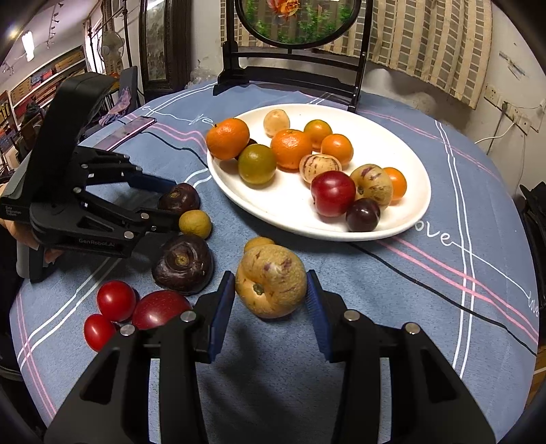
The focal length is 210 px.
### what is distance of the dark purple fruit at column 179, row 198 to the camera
17.6 cm

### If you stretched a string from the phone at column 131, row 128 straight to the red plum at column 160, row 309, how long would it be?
39.2 cm

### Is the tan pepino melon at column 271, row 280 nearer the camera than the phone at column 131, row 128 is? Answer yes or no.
Yes

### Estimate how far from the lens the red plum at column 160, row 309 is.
10.2 cm

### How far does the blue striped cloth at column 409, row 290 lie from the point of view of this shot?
13.4 cm

